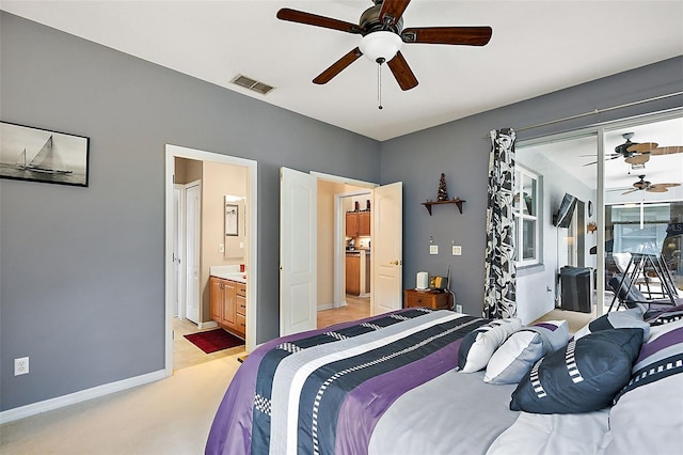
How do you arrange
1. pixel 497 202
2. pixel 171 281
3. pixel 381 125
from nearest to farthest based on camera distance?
1. pixel 171 281
2. pixel 497 202
3. pixel 381 125

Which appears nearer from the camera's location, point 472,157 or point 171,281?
point 171,281

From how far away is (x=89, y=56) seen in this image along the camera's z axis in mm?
2725

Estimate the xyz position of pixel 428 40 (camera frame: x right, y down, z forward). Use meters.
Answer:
(0.52, -1.12, 2.00)

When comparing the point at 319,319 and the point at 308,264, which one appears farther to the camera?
the point at 319,319

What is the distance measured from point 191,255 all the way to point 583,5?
5.18 metres

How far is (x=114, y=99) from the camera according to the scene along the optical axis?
285 cm

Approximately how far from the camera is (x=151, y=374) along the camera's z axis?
9.84 ft

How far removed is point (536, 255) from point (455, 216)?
104 cm

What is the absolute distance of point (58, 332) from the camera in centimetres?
256

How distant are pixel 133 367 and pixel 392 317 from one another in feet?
7.60

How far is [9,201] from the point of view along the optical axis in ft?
7.80

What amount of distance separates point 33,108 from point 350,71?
2.54 metres

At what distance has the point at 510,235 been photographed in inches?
144

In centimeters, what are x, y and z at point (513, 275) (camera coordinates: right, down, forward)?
(188, 52, 362)

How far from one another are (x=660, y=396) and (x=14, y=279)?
11.5 feet

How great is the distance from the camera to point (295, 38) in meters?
2.64

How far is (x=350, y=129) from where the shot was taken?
482 cm

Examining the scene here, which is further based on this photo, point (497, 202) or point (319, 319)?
point (319, 319)

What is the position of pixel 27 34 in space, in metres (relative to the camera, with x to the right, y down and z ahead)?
(-2.32, -1.42, 2.46)

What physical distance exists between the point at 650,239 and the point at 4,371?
5.24 metres

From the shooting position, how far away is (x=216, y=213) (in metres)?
4.84

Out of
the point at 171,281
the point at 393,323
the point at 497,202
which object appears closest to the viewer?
the point at 393,323
